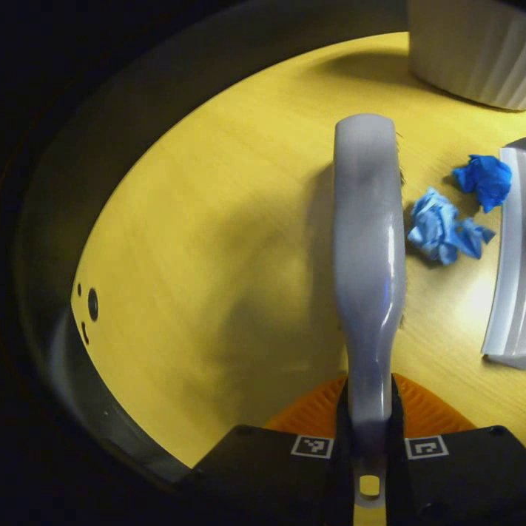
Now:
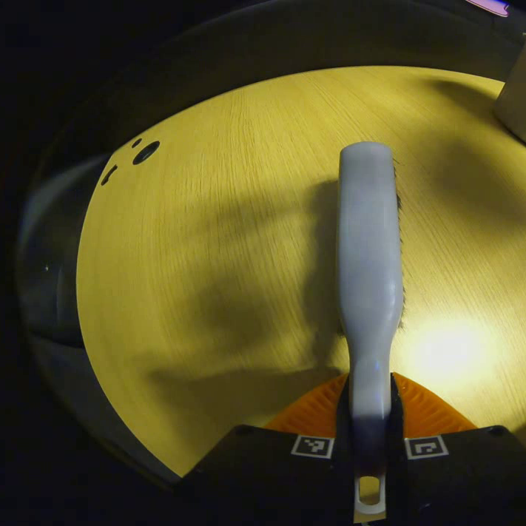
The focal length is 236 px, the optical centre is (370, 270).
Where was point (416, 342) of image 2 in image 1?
hidden
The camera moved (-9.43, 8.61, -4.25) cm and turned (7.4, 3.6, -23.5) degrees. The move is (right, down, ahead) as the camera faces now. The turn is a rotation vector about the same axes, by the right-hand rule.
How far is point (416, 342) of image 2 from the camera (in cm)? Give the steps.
In image 1: hidden, so can't triangulate
Depth ≈ 14.9 cm
